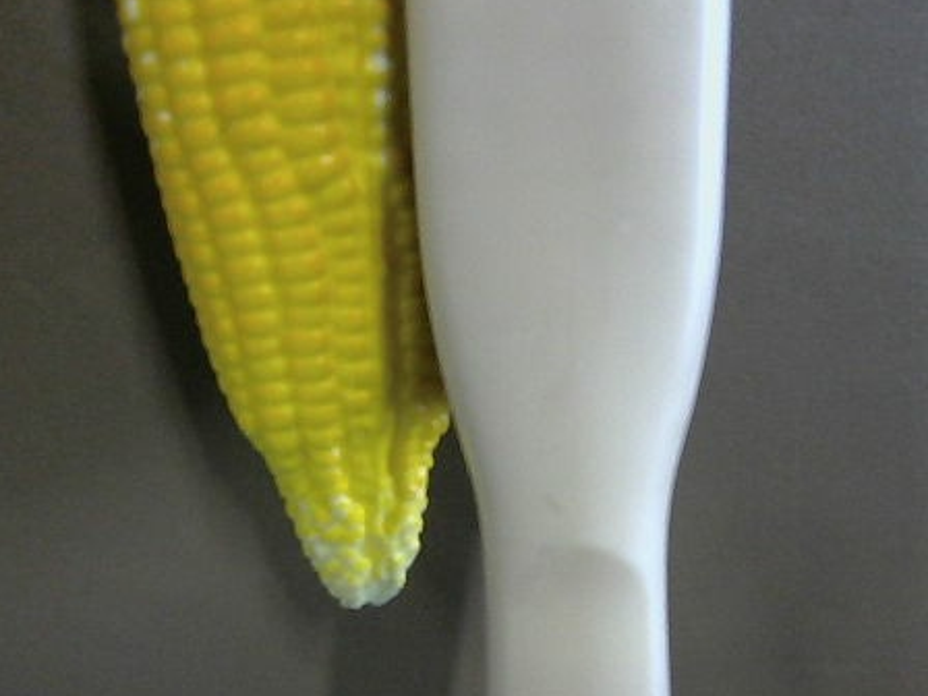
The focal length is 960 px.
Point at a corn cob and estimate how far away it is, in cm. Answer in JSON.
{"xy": [262, 17], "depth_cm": 12.2}
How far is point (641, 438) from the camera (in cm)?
12.1
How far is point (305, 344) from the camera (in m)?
0.133
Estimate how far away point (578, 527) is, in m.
0.121
